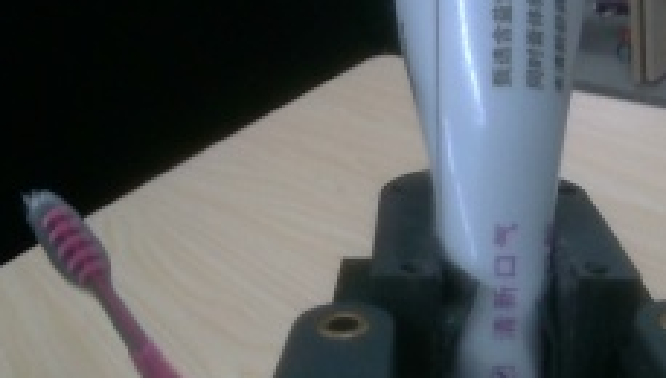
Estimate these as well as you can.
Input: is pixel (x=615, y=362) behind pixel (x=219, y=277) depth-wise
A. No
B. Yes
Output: A
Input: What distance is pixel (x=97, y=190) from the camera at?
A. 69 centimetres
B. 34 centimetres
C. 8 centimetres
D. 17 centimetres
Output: A
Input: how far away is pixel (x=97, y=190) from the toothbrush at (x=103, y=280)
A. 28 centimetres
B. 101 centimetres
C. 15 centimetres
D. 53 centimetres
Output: D
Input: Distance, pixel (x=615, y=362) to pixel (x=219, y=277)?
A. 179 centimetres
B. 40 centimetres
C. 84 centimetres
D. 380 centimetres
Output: B
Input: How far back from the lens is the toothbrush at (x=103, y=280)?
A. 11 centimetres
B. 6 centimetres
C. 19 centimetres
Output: C
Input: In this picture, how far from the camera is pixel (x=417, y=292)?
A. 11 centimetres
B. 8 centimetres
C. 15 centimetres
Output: B
